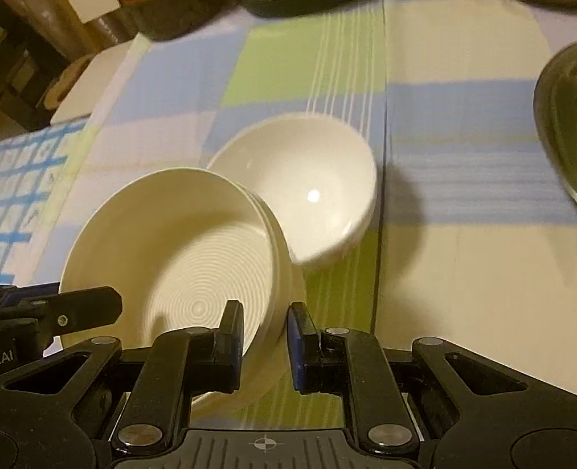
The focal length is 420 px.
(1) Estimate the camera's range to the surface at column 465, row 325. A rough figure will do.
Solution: 247 mm or so.
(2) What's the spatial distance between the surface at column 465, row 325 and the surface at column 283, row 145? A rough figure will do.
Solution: Around 181 mm.
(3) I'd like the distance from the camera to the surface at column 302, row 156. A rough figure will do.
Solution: Depth: 311 mm.
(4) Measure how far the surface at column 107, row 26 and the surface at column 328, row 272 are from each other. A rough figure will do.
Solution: 1868 mm or so.
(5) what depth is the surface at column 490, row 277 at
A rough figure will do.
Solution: The surface at column 490, row 277 sits about 255 mm away.
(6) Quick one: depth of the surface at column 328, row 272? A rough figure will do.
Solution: Looks like 301 mm.
